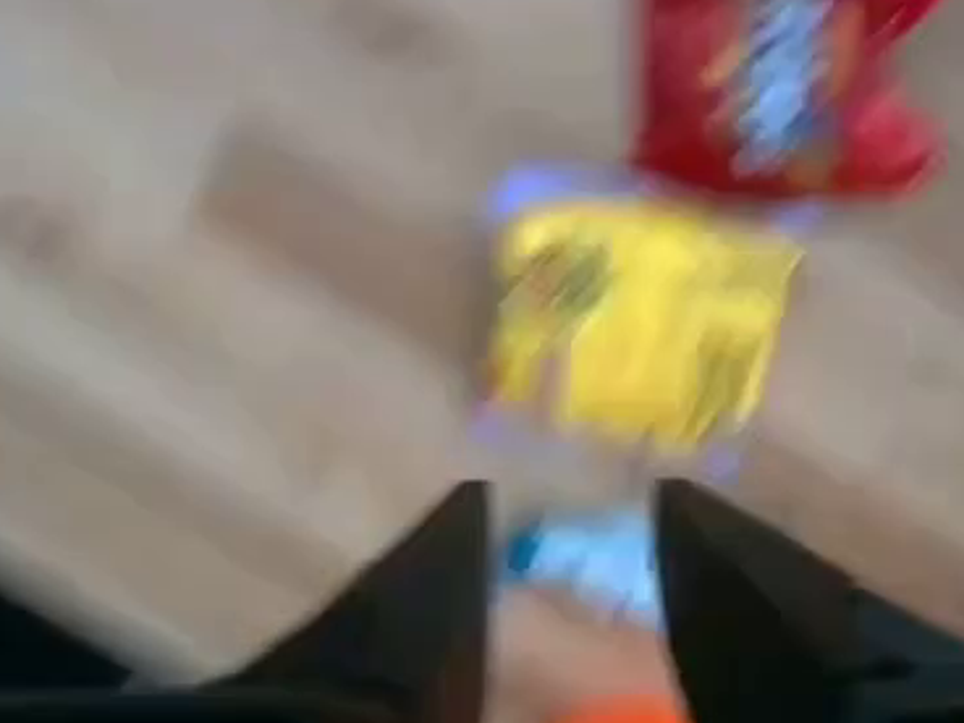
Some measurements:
Q: To wedge a folded napkin into the gap between the red sweet near (x=789, y=30) and the yellow sweet near (x=640, y=331), which side of the yellow sweet near (x=640, y=331) should it go against, from the camera's view: right or left?
A: Right.
Q: In this frame rotated by 180 degrees, is the yellow sweet near (x=640, y=331) to the left or right of the red sweet near (x=789, y=30)?
A: Right.
Q: If you convert top-origin pixel y to y-up coordinates using y' = height - y, which has the smaller y', the red sweet near (x=789, y=30) or the yellow sweet near (x=640, y=331)?
A: The yellow sweet.
